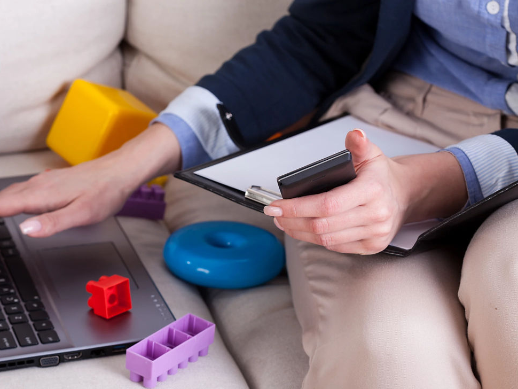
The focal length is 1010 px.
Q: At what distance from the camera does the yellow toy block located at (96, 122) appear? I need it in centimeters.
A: around 163 centimeters
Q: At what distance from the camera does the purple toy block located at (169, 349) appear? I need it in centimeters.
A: around 118 centimeters
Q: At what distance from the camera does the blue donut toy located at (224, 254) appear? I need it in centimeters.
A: around 138 centimeters
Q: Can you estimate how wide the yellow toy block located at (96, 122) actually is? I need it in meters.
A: around 0.13 meters
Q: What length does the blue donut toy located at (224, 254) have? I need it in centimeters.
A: around 17 centimeters
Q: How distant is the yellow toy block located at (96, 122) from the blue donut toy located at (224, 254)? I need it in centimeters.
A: around 38 centimeters
